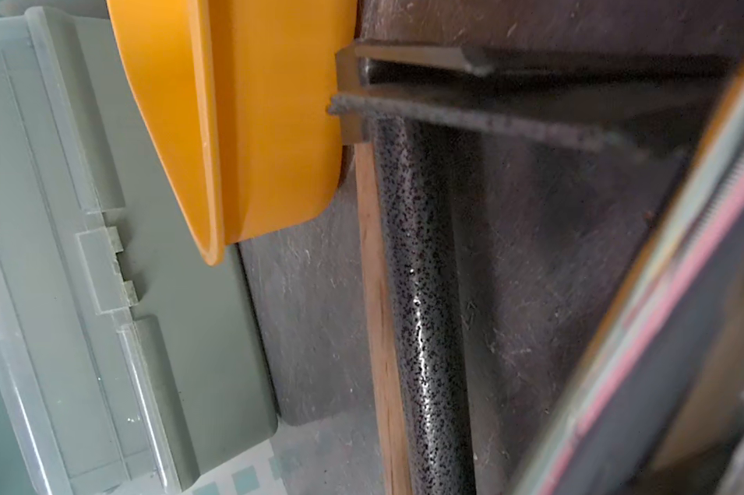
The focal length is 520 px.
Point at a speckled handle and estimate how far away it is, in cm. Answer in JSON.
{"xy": [410, 145], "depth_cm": 15.5}
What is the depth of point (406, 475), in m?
0.21
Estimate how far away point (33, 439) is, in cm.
45.3
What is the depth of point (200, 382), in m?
0.51
